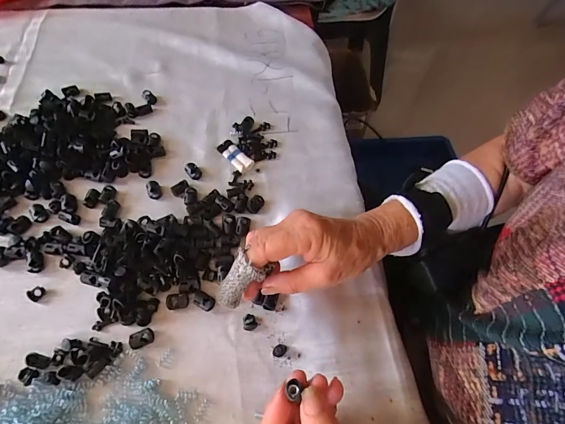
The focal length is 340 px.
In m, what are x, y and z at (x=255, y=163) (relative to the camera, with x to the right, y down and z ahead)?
(-0.031, -0.056, 0.401)

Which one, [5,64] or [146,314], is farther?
[5,64]

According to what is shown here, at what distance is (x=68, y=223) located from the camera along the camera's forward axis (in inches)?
13.74

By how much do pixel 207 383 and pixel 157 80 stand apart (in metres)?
0.382

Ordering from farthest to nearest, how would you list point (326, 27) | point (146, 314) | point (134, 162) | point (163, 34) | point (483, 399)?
point (326, 27) → point (163, 34) → point (134, 162) → point (146, 314) → point (483, 399)

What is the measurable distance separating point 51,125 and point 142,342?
0.884 feet

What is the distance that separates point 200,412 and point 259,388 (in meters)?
0.050

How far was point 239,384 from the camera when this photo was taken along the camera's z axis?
290 mm

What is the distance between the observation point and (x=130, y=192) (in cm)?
37.9

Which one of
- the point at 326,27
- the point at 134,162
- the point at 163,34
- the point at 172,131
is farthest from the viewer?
the point at 326,27

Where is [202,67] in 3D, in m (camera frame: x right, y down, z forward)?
(-0.112, -0.201, 0.481)

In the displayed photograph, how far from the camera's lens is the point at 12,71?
1.509 ft

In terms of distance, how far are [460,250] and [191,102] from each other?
0.363 metres

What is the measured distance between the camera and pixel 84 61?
0.480 m

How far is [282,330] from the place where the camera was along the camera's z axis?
0.313m

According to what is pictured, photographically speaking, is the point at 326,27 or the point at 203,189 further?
the point at 326,27

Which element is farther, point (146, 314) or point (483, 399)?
point (146, 314)

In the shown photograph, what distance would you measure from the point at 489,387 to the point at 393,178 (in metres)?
0.478

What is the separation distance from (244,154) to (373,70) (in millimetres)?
594

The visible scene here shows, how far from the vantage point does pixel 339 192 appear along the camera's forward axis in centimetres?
38.4

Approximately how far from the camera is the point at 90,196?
362 millimetres

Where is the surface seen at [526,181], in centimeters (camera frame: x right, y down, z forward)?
(21.7, -2.7, 30.6)

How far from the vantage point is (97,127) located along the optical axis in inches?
15.97
